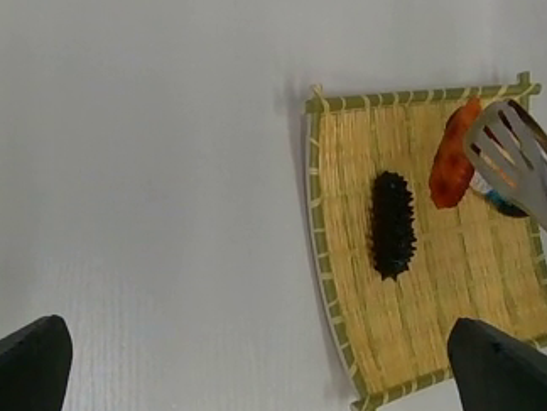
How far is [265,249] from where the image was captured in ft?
1.389

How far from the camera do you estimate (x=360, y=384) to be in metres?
0.422

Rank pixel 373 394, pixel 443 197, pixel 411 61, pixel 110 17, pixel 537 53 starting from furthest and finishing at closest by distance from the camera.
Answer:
pixel 537 53 → pixel 411 61 → pixel 443 197 → pixel 373 394 → pixel 110 17

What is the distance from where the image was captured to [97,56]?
1.270 ft

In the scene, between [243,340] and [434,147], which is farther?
[434,147]

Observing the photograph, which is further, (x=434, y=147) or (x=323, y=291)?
(x=434, y=147)

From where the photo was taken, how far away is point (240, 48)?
432 mm

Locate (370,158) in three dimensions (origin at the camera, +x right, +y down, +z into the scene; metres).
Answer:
(0.067, -0.032, 0.462)

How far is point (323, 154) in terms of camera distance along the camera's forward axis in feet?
1.430

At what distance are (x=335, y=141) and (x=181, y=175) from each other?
0.352 ft

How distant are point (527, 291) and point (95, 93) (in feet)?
1.174

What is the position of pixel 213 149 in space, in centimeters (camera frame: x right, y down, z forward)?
(-3.7, -3.4, 41.4)

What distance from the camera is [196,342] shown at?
39.4 cm

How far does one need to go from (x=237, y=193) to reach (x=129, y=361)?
0.401 feet

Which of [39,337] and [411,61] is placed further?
[411,61]

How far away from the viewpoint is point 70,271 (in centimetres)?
36.5

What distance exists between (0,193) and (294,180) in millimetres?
183

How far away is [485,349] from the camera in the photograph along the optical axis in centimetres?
12.8

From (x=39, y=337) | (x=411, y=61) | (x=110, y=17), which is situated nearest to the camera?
(x=39, y=337)

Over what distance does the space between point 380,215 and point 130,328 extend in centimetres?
18.5

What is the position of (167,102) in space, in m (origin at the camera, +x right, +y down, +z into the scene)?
(-0.064, -0.062, 0.404)

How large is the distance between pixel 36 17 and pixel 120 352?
194 mm

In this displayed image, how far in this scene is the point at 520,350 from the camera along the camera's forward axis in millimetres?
118
